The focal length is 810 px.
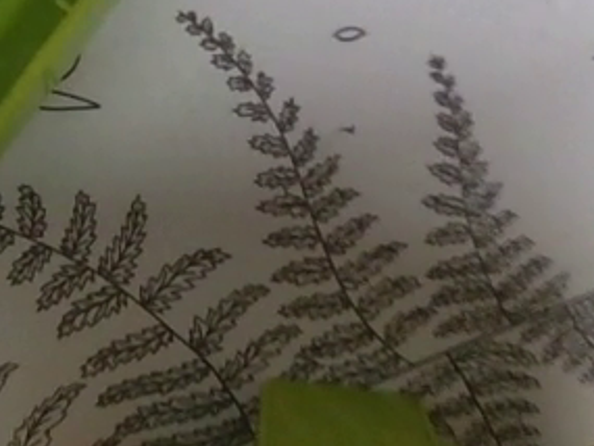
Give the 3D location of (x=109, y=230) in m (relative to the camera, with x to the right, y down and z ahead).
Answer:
(-0.021, 0.001, 0.094)

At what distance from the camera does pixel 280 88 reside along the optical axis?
0.299ft

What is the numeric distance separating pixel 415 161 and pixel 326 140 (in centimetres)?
1.1

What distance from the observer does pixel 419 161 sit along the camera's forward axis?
0.093 metres

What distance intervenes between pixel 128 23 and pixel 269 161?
2.2cm

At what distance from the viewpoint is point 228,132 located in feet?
0.302

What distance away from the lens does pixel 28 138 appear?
0.302 feet

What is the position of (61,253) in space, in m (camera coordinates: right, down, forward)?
(-0.027, 0.003, 0.095)

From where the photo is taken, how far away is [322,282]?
95 millimetres

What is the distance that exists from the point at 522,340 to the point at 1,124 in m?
0.063

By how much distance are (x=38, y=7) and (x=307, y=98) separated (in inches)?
1.17

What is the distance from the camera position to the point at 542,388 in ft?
0.322

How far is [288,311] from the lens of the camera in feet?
0.315

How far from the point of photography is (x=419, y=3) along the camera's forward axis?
8.9 cm

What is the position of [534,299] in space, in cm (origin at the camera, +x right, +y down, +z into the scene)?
(2.9, 0.9, 9.6)

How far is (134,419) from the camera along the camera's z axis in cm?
9.9

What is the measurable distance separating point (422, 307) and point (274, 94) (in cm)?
3.0

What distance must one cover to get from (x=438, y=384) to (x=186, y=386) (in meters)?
0.030
